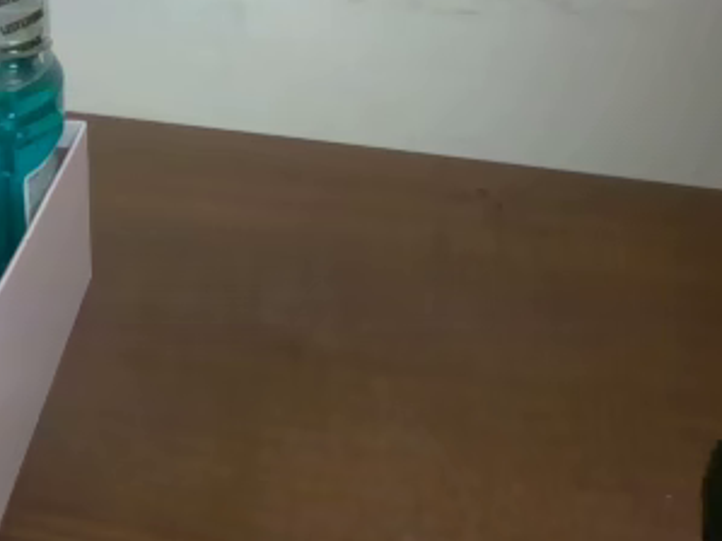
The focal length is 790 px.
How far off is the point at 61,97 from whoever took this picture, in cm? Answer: Around 32.1 cm.
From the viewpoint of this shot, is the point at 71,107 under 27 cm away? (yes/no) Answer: No
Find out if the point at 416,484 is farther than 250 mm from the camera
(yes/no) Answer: Yes
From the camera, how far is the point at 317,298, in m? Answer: Around 0.439 m.
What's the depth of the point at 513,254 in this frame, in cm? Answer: The depth is 51.4 cm.
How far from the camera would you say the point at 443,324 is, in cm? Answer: Maybe 43.6 cm.
